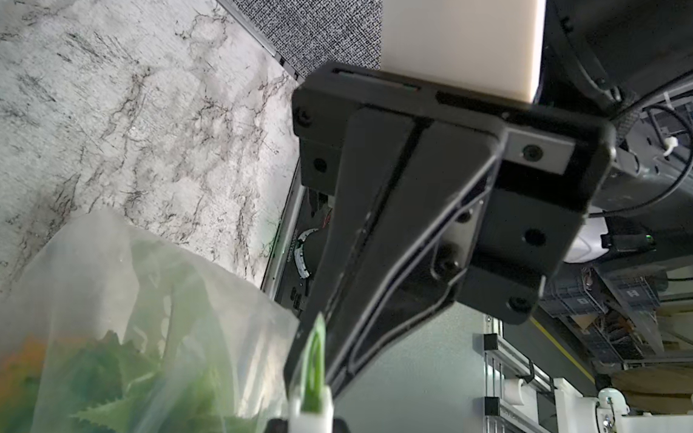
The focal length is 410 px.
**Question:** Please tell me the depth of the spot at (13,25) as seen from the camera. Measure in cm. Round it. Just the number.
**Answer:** 31

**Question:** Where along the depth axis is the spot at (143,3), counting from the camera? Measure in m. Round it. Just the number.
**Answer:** 0.41

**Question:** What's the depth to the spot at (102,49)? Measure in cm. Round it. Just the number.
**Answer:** 37

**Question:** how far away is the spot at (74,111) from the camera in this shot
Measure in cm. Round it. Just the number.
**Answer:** 33

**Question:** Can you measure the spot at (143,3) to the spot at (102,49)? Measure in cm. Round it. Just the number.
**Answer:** 8

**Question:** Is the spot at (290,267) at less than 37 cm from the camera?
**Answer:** no

